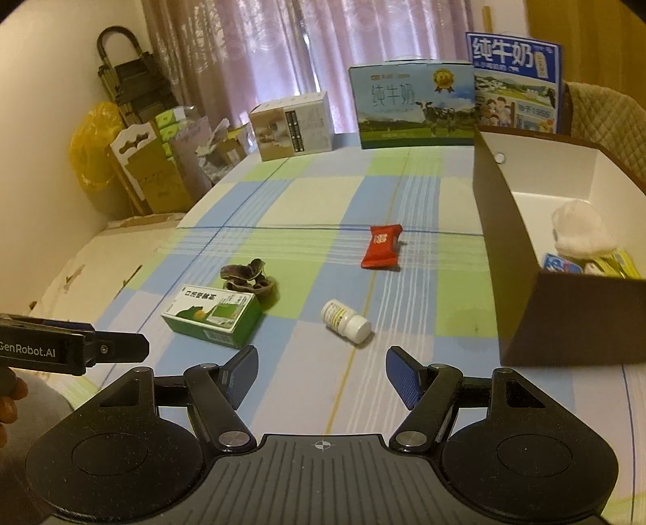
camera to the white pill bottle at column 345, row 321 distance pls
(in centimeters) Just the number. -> 28.2
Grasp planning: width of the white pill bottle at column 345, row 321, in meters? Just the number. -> 0.028
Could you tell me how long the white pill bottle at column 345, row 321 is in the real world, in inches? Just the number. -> 2.1
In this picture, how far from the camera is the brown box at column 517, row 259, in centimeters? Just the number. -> 20.7
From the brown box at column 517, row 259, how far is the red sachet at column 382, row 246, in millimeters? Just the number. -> 174
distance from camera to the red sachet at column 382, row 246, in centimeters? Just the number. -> 35.7
